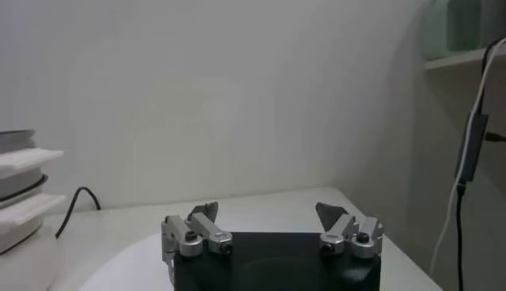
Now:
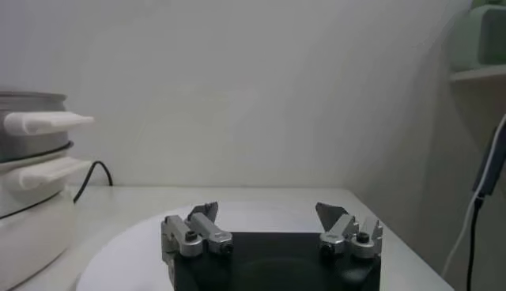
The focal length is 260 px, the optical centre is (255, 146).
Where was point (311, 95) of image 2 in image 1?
[290, 98]
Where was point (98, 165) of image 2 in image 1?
[83, 191]
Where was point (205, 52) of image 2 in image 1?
[178, 66]
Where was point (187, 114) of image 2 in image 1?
[168, 130]
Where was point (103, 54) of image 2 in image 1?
[75, 79]
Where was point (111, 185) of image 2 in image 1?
[98, 209]
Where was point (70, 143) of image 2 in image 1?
[44, 177]
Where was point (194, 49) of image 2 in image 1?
[168, 64]
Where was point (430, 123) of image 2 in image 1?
[410, 114]
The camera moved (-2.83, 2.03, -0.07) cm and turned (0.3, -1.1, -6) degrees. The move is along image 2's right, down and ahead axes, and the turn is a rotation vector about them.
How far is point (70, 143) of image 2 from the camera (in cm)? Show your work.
Same point in image 1: (44, 177)
Lens distortion: small
Corrected for the turn = (44, 177) rotated by (-0.3, 1.1, 6) degrees = (50, 156)
Shift in x = 50 − 70 = -20 px
Pixels from centre = 50 − 255 = -205 px
Depth = (focal length × move right − pixels from centre × move ahead) / shift = (260 × (-2.83) − (-205) × (-0.07)) / (-20) = (-735.8 − 14.35) / (-20) = -750.15 / (-20) = 37.5 cm
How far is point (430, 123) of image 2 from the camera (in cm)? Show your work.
Same point in image 1: (410, 114)
Lens distortion: small
Corrected for the turn = (410, 114) rotated by (-0.3, 1.1, 6) degrees = (419, 132)
Shift in x = 419 − 430 = -11 px
Pixels from centre = 419 − 255 = 164 px
Depth = (focal length × move right − pixels from centre × move ahead) / shift = (260 × (-2.83) − 164 × (-0.07)) / (-11) = (-735.8 − (-11.48)) / (-11) = -724.32 / (-11) = 65.8 cm
